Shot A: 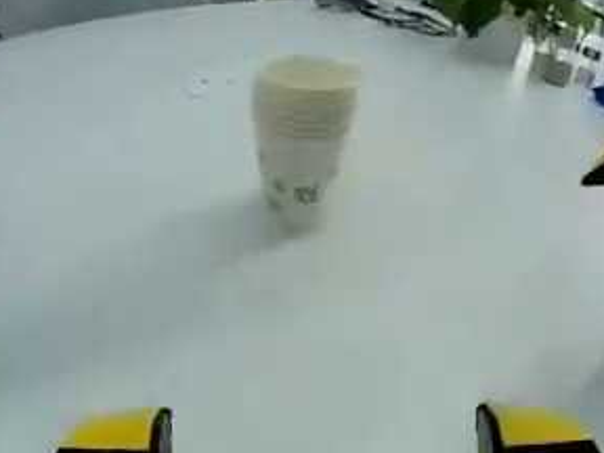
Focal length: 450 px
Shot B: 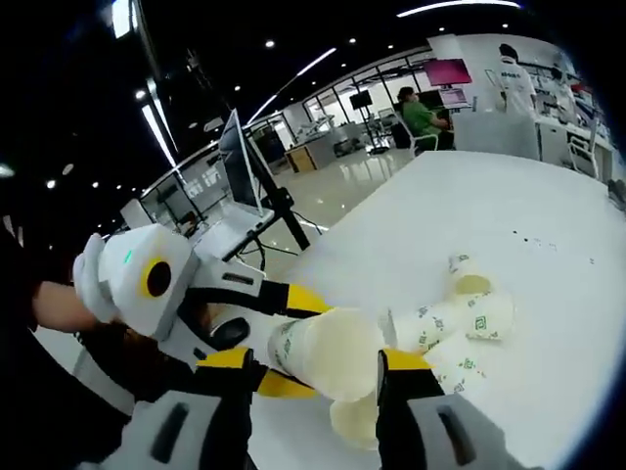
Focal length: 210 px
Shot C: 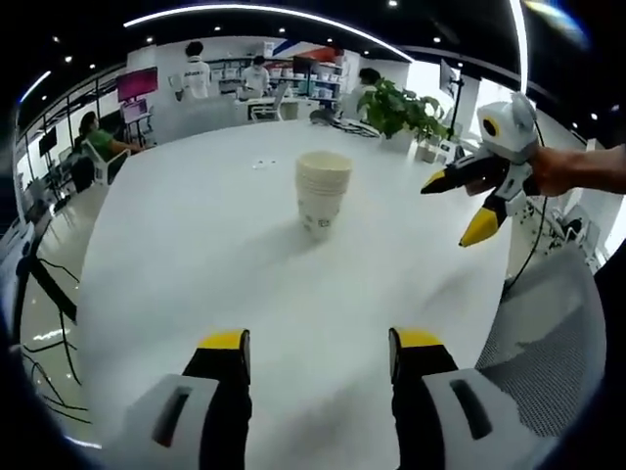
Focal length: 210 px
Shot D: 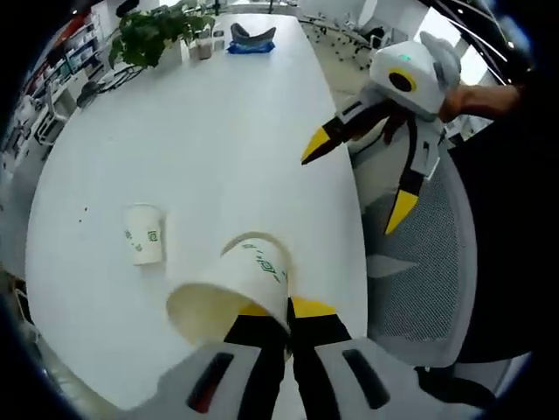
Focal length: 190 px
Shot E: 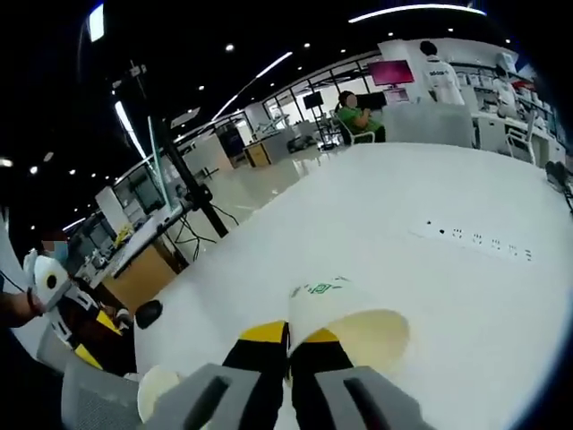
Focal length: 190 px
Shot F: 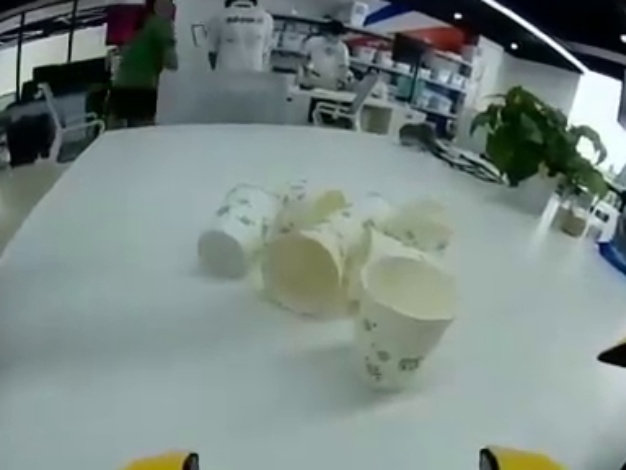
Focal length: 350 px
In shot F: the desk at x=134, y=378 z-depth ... 22 cm
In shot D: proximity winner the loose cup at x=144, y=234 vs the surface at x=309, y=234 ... the loose cup at x=144, y=234
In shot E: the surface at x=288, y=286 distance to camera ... 30 cm
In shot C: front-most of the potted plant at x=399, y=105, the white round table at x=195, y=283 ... the white round table
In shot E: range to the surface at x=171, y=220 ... 38 cm
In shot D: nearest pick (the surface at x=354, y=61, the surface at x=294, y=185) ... the surface at x=294, y=185
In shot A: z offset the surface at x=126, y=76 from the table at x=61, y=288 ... 31 cm
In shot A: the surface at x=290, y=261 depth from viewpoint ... 31 cm
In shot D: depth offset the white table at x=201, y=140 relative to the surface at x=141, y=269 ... 10 cm
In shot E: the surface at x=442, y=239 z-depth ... 24 cm
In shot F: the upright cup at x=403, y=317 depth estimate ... 19 cm
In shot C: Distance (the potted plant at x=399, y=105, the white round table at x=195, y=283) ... 81 cm
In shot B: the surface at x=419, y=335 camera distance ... 20 cm
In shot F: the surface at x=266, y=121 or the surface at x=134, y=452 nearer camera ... the surface at x=134, y=452
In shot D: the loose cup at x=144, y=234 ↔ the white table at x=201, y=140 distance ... 22 cm
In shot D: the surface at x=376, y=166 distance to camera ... 35 cm
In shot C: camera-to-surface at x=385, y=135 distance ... 77 cm
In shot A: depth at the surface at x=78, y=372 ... 22 cm
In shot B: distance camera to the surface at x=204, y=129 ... 380 cm
